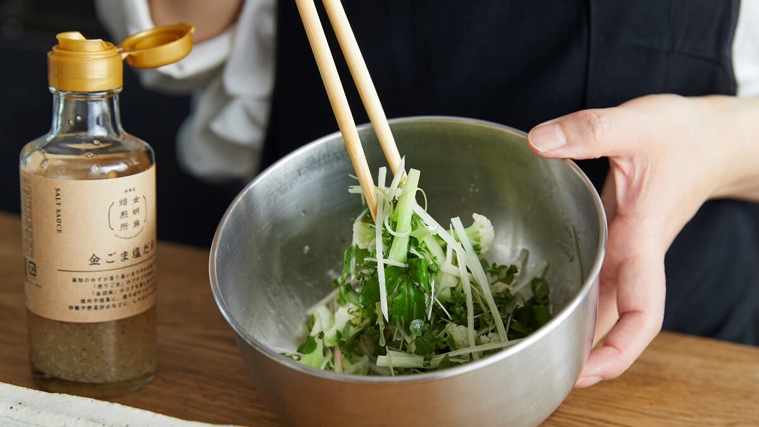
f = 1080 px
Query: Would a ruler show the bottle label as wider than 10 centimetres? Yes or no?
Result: no
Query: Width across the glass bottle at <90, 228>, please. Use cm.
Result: 6.2 centimetres
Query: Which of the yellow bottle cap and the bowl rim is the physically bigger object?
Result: the bowl rim
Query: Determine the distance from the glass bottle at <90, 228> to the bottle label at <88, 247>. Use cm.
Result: 0.9 centimetres
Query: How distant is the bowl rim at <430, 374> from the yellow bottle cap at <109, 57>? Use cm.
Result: 21.6 centimetres
